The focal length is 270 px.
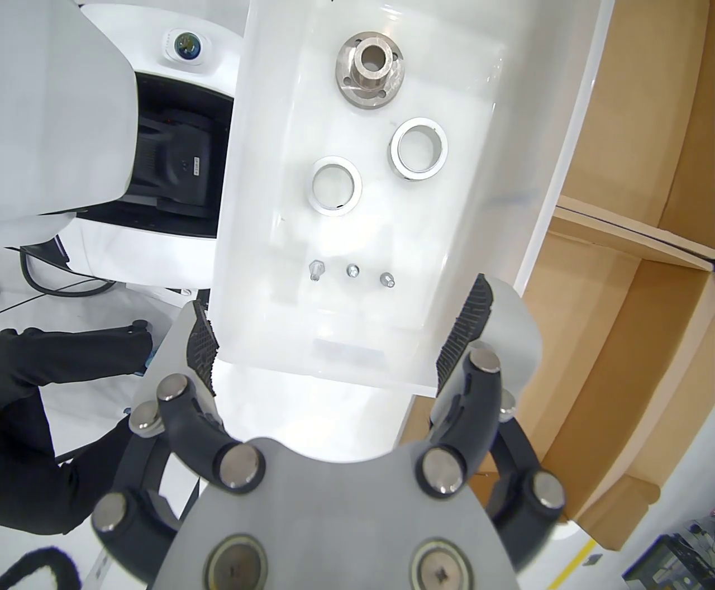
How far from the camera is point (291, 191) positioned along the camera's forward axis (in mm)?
244

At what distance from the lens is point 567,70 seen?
0.155 m

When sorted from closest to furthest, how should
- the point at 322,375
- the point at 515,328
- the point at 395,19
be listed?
the point at 515,328, the point at 322,375, the point at 395,19

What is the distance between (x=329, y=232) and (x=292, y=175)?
0.196 feet

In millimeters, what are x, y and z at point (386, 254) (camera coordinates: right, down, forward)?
(39, -29, 260)

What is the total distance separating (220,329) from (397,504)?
0.512 feet

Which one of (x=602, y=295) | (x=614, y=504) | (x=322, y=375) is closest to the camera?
(x=322, y=375)

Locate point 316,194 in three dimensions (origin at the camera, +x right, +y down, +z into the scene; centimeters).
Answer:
(-2.8, -8.2, 24.6)

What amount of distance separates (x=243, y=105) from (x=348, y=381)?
7.04 inches

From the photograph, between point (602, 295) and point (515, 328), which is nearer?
point (515, 328)

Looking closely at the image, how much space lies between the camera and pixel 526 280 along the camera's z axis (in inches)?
6.74

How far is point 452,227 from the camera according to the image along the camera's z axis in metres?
0.253

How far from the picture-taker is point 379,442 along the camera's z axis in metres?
0.318

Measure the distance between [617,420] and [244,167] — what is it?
0.429m

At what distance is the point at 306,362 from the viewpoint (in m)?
0.190

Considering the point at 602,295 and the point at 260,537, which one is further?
the point at 602,295

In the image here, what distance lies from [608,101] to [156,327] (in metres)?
1.223

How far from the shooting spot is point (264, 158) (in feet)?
0.770

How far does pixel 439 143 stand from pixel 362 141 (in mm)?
67

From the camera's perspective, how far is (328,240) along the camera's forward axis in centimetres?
25.6

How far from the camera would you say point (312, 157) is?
0.237 metres

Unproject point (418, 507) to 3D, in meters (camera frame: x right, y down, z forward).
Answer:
(0.015, 0.044, 0.051)
